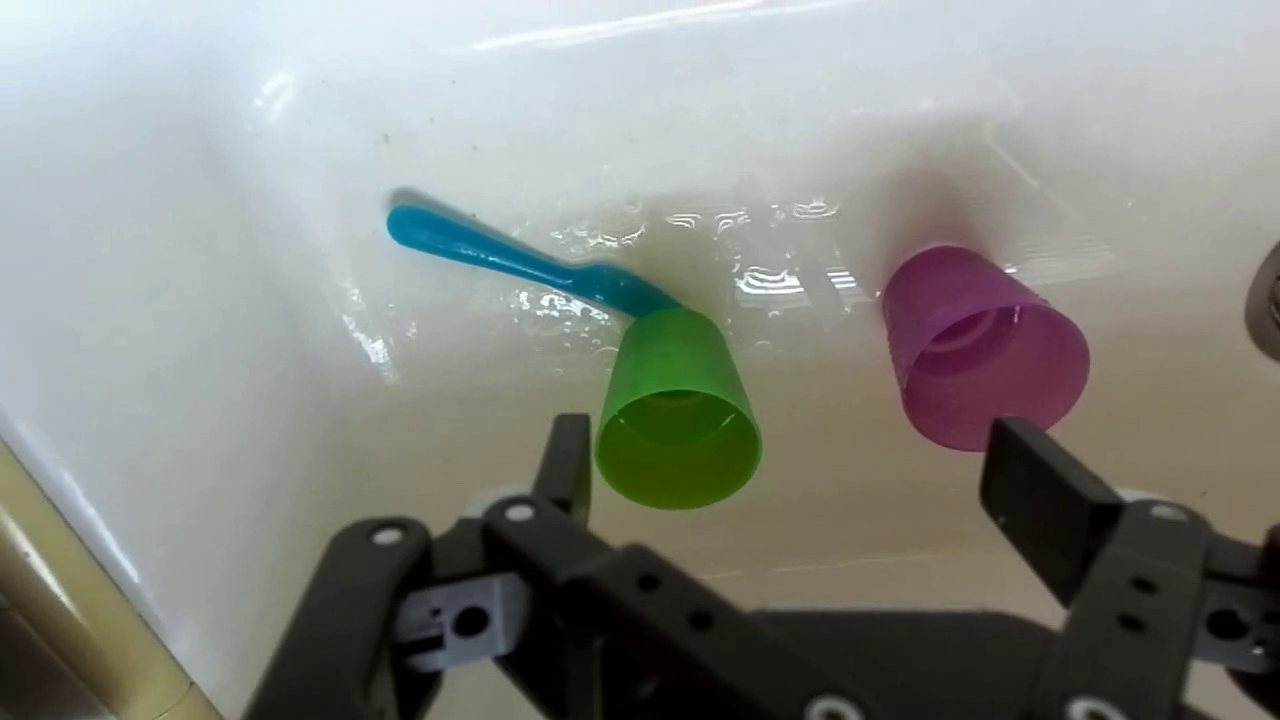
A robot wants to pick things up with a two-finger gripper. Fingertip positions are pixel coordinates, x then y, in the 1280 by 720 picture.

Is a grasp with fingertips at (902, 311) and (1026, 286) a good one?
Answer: No

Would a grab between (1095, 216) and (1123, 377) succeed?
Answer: No

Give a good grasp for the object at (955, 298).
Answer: [[880, 397], [1066, 290]]

